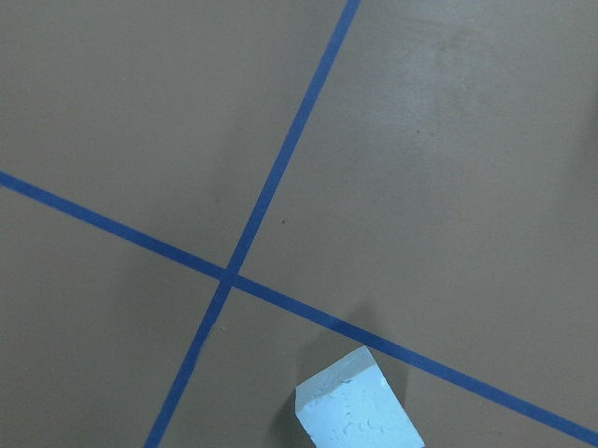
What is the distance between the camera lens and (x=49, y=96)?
1.039 ft

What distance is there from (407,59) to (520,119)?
94 millimetres

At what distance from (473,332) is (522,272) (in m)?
0.057

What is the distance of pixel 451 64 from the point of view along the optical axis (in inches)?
12.55

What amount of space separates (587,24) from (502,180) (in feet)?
0.446

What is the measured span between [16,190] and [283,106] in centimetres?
20.4

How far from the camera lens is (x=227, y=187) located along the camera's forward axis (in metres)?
0.313

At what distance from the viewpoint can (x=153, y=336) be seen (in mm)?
308

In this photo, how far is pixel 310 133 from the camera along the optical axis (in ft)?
1.036

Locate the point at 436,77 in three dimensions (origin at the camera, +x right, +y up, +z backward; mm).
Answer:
(102, 107, -318)

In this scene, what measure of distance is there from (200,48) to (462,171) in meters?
0.213

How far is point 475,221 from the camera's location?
313 mm

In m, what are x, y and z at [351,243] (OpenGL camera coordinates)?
(0.038, -0.015, -0.312)

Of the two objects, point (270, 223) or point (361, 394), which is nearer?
point (361, 394)

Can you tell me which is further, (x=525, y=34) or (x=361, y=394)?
(x=525, y=34)

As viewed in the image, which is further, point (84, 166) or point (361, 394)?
point (84, 166)

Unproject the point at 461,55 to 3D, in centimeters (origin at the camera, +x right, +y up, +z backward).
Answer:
(12.0, 12.4, -31.9)

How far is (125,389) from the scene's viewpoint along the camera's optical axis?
0.306m

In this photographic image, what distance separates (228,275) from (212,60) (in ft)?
0.523

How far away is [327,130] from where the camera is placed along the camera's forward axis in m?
0.316

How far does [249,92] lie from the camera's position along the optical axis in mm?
317
